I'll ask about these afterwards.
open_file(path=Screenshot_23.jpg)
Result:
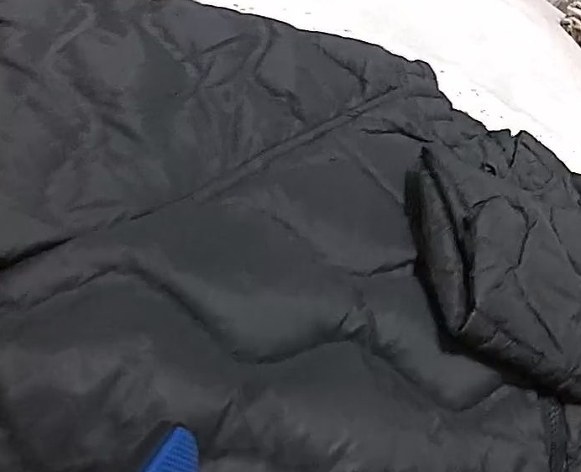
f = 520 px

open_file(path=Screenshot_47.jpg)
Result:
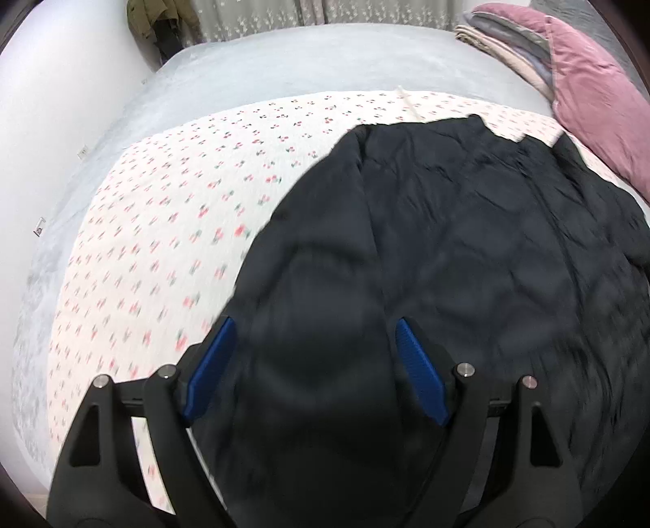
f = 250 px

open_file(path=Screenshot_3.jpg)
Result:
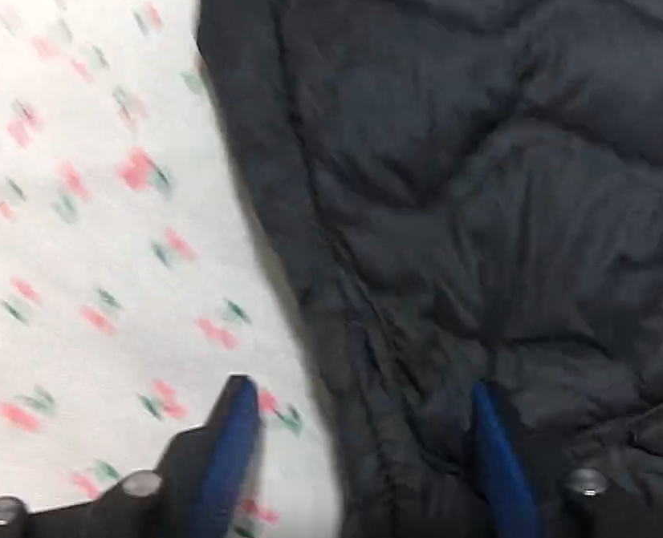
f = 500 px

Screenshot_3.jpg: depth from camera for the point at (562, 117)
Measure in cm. I'd say 14.1 centimeters.
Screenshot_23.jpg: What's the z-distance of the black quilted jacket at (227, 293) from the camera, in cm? I'd say 19.4 centimeters.
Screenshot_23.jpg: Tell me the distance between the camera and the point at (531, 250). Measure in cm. Somewhere near 26.0 centimeters.
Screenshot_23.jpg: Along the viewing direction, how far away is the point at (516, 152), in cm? Maybe 40.3 centimeters.
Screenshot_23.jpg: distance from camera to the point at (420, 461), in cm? Around 17.8 centimeters.
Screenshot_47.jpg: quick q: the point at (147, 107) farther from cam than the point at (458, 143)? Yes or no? Yes
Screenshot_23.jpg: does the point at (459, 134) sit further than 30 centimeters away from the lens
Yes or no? Yes
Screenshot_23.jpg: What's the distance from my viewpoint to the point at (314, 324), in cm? I'd estimate 20.5 centimeters.
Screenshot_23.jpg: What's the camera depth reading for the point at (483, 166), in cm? The camera is 37.1 centimeters from the point at (483, 166).
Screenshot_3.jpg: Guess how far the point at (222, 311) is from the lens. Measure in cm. 13.7 centimeters.
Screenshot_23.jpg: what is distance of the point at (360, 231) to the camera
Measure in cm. 25.7 centimeters from the camera.
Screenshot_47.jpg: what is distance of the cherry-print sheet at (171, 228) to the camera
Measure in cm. The depth is 26.4 centimeters.
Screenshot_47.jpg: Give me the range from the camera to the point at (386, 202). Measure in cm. Approximately 21.8 centimeters.
